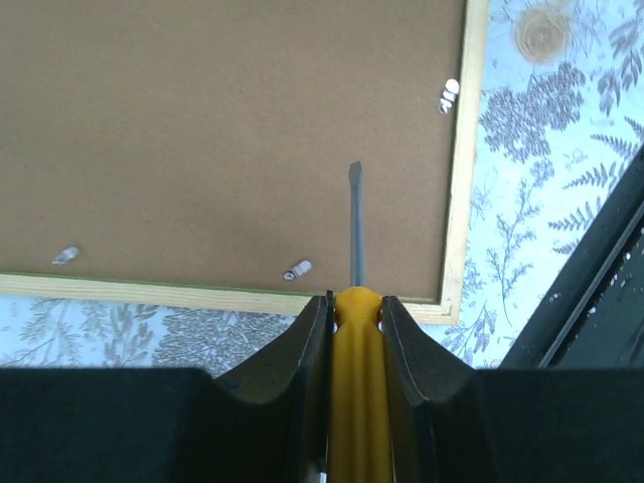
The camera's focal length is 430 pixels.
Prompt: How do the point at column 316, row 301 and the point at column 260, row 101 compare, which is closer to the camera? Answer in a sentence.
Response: The nearer to the camera, of the point at column 316, row 301 and the point at column 260, row 101, is the point at column 316, row 301.

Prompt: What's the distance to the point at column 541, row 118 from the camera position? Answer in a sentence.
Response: The range from the camera to the point at column 541, row 118 is 31 cm.

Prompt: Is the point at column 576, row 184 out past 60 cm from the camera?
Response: No.

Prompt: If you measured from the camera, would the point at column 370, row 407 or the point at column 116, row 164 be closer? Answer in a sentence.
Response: The point at column 370, row 407 and the point at column 116, row 164 differ in depth, and the closer of them is the point at column 370, row 407.

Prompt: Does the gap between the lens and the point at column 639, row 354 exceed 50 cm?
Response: No.

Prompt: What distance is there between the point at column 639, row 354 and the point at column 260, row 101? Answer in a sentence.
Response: A string stretched from the point at column 639, row 354 to the point at column 260, row 101 would measure 35 cm.

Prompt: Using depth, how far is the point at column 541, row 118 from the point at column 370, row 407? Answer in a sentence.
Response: The distance separating the point at column 541, row 118 and the point at column 370, row 407 is roughly 29 cm.

